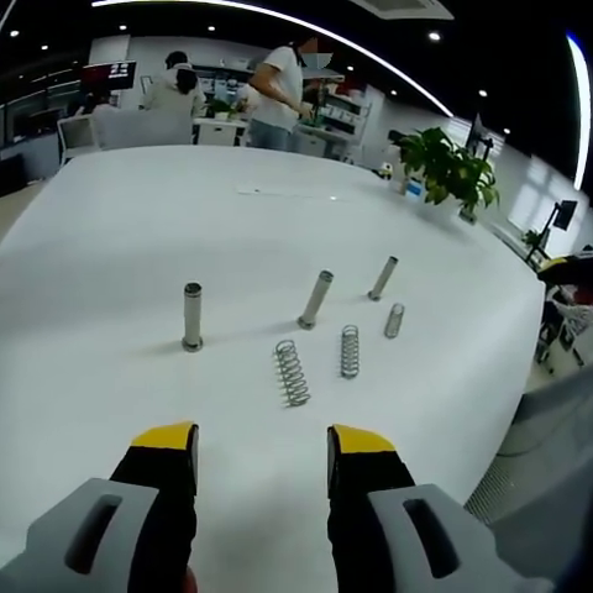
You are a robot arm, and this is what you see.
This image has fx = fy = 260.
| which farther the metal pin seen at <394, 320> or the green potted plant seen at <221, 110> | The green potted plant |
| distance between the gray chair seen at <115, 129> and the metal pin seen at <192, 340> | 111 cm |
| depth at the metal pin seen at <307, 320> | 24 cm |
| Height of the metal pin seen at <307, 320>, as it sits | 6 cm |
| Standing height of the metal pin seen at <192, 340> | 6 cm |
